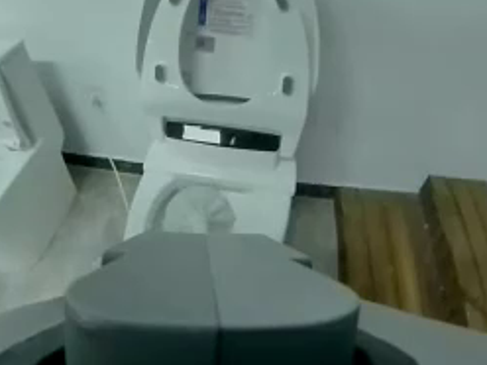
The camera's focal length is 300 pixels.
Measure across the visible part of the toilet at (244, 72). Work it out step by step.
Real size ≈ 41.3 cm
Edge pixels: (136, 66), (316, 77)
Apparent size = sqrt((316 - 136)^2 + (77 - 66)^2) = 180 px
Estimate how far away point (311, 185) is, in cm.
117.7
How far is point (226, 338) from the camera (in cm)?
5.8
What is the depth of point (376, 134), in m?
0.917
